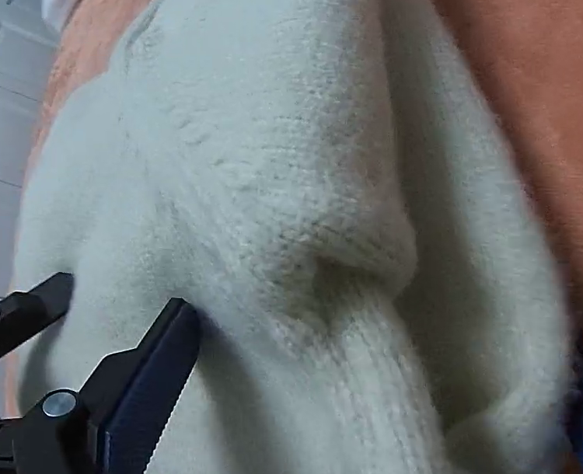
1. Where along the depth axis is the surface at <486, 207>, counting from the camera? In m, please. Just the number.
0.094
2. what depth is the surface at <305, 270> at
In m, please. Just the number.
0.084
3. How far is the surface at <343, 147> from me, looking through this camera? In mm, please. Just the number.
85
